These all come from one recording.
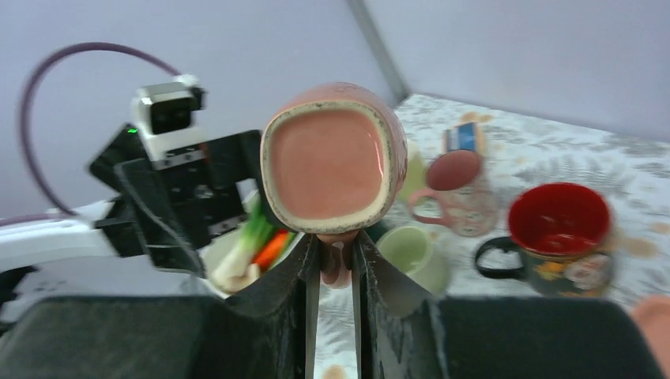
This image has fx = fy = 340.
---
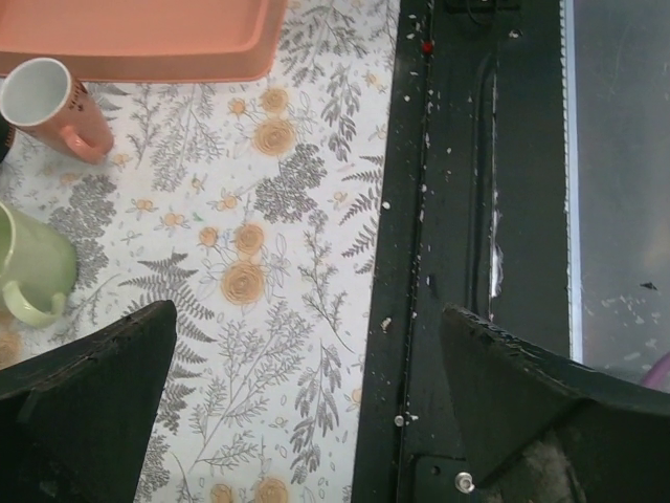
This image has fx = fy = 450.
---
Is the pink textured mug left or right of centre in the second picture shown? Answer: left
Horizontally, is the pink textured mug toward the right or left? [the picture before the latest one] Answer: right
